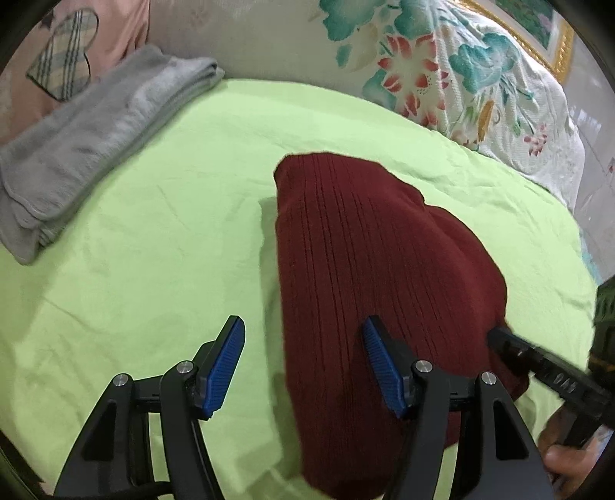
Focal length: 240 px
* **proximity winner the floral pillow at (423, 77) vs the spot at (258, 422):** The spot at (258, 422).
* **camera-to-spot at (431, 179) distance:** 13.5 inches.
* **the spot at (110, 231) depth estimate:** 7.5 inches.
